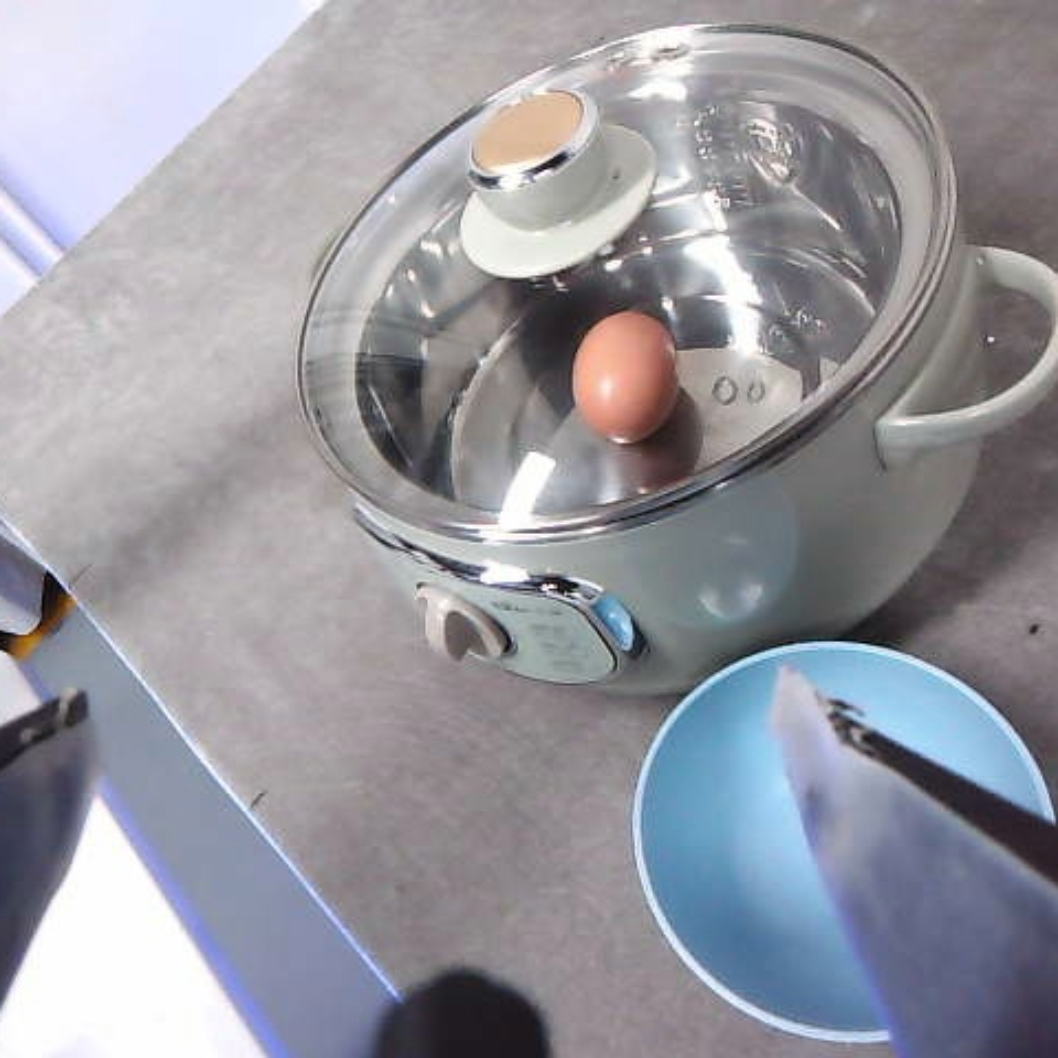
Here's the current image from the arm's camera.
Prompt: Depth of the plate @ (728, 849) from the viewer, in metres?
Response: about 0.345m

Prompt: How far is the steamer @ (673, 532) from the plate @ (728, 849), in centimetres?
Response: about 12.4cm

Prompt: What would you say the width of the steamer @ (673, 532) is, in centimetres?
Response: about 22.6cm

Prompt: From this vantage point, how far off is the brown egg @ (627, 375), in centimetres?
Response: about 38.1cm

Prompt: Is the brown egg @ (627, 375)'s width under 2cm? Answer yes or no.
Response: no

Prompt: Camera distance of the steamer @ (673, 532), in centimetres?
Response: about 29.6cm

